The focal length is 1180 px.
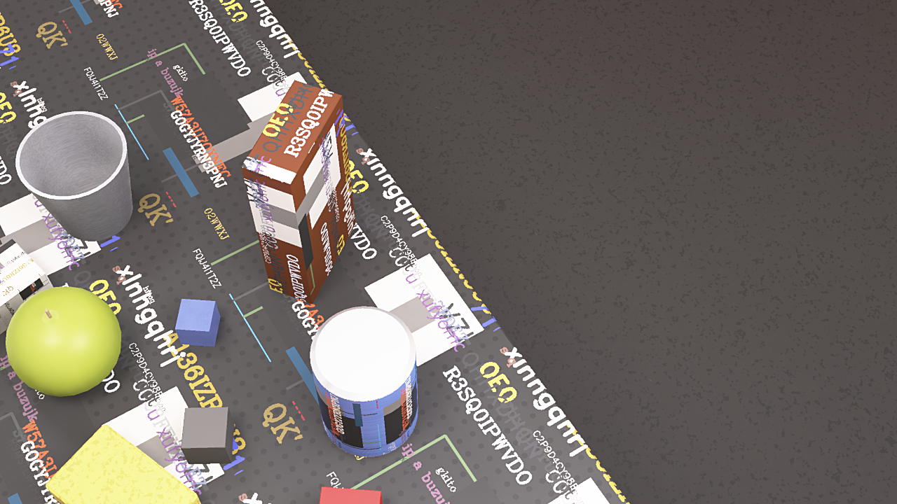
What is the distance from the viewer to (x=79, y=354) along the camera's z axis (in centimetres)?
86.8

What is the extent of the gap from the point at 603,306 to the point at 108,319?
44.66 inches

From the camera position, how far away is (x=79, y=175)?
1011 mm

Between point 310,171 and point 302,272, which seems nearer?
point 310,171

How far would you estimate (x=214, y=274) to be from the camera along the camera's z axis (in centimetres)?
98.0

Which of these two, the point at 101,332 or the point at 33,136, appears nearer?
the point at 101,332

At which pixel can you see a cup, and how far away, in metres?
(78, 169), 1.006 metres

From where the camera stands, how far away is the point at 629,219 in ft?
6.549

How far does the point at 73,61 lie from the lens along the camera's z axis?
1099mm

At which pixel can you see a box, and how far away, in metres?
[301,190], 0.846 metres

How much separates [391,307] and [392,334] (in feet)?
0.452

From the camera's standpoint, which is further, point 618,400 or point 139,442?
point 618,400

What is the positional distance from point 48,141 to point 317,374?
0.334 m

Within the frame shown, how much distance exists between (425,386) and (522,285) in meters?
1.010

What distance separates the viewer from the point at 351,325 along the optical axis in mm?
831

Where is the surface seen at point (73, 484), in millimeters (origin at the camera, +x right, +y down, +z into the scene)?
(-270, 167, 850)

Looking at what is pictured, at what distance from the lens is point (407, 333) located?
0.829m

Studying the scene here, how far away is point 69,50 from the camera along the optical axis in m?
1.106

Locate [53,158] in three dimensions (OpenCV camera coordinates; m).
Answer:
(-0.329, -0.078, 0.982)
